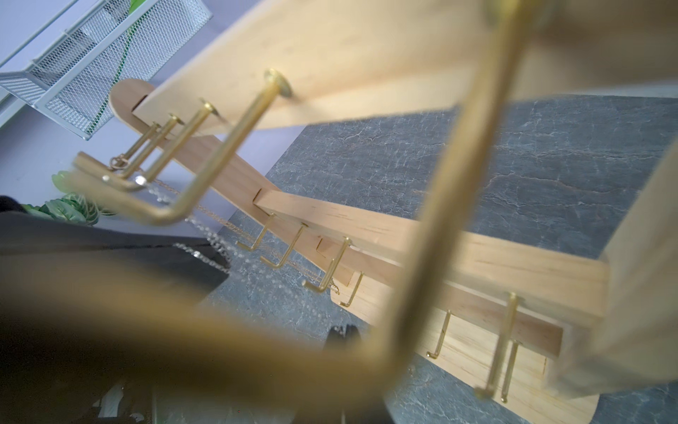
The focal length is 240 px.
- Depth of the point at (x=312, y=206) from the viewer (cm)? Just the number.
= 15.5
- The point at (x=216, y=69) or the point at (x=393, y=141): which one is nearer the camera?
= point at (x=216, y=69)
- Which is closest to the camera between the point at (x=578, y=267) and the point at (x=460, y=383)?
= point at (x=578, y=267)
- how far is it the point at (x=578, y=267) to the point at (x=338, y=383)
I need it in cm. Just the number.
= 8.3
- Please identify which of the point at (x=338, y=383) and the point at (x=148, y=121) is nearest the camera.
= point at (x=338, y=383)
